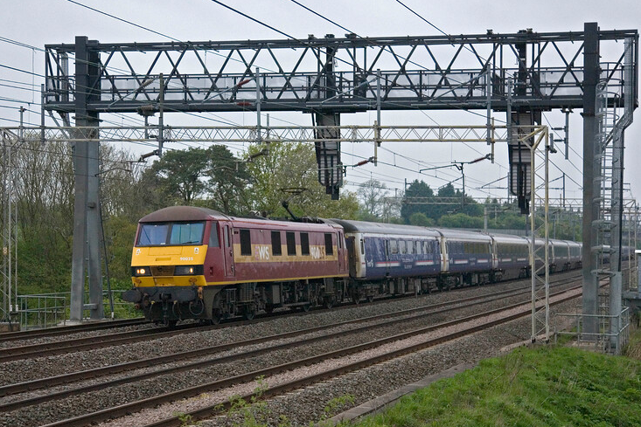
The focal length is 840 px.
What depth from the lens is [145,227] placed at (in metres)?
22.8

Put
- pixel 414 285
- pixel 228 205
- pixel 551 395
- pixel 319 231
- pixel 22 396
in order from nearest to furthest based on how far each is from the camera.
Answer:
1. pixel 22 396
2. pixel 551 395
3. pixel 319 231
4. pixel 414 285
5. pixel 228 205

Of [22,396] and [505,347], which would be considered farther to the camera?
[505,347]

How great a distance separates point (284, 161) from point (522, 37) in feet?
87.8

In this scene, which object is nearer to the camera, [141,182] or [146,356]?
[146,356]

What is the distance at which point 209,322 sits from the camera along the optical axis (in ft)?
79.2

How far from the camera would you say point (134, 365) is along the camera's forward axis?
1553 cm

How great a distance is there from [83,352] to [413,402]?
24.2 ft

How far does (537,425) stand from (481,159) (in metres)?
19.2

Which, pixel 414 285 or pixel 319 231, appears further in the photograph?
pixel 414 285

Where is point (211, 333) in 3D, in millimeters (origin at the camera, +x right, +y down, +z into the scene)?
(-2635, 2888, 20311)

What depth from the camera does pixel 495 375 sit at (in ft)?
50.5

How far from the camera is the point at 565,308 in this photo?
32352 mm

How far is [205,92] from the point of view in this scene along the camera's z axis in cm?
2716

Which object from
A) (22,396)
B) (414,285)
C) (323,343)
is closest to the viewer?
(22,396)

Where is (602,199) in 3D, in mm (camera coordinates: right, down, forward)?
(7205, -358, 21459)

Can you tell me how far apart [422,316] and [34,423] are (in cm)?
1745

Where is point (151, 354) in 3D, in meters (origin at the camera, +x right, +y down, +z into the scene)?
(-3.42, 2.87, 17.09)

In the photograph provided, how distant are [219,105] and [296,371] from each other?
13.5 m

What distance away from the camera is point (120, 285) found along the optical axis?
146 ft

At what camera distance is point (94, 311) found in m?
27.3

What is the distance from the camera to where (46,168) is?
44.4 metres

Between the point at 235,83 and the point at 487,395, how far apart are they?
1609 centimetres
